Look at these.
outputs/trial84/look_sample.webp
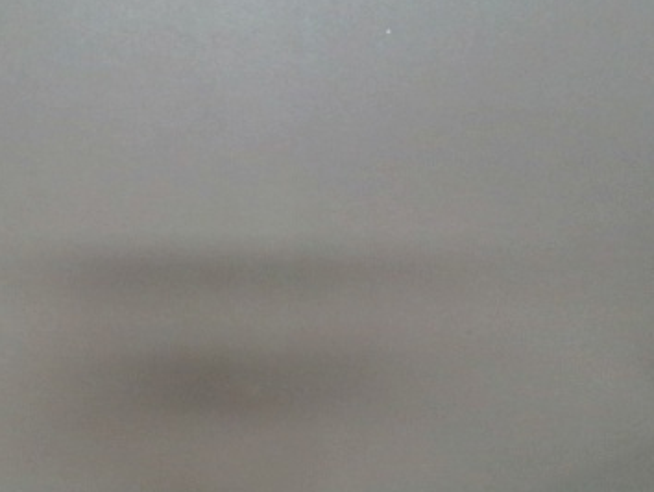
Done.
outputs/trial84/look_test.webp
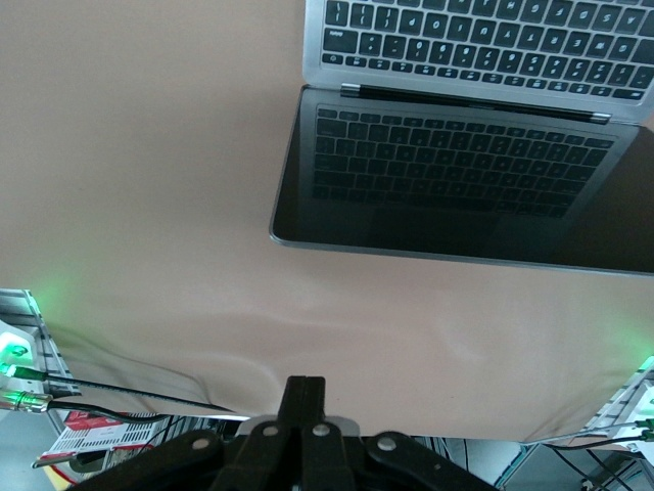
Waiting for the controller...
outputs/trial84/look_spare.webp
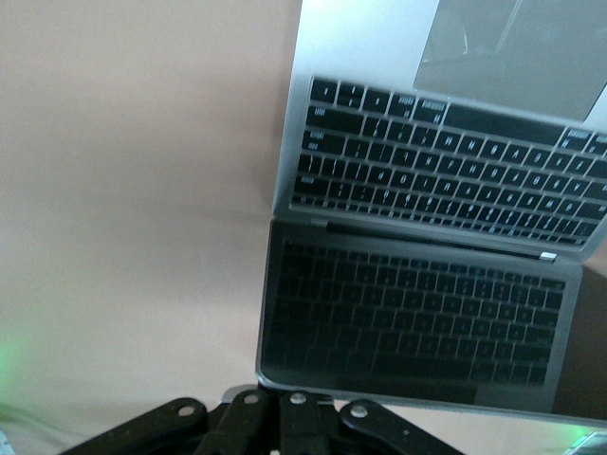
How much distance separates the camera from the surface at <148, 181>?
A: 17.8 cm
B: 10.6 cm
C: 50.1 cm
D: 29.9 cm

D: 29.9 cm

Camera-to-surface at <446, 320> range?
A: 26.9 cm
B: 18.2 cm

A: 26.9 cm

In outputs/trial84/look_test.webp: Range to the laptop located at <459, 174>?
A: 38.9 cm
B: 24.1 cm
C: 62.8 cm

B: 24.1 cm

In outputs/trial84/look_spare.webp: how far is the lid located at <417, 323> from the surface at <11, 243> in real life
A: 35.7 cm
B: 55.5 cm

A: 35.7 cm

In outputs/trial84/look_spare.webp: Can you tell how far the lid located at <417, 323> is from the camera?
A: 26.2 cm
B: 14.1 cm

A: 26.2 cm

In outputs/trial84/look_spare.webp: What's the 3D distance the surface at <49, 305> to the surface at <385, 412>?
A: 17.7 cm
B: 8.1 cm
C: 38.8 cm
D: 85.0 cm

C: 38.8 cm

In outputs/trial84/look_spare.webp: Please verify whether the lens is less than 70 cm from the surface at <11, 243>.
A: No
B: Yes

B: Yes

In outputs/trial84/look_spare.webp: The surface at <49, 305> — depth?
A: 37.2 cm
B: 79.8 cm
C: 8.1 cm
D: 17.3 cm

A: 37.2 cm

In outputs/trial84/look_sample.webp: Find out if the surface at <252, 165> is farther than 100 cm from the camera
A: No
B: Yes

A: No

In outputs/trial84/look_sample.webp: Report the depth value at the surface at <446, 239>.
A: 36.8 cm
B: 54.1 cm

B: 54.1 cm

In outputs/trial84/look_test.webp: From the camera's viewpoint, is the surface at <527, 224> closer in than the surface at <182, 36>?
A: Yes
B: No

A: Yes

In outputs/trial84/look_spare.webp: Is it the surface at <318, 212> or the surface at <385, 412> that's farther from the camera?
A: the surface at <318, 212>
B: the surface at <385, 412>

A: the surface at <318, 212>

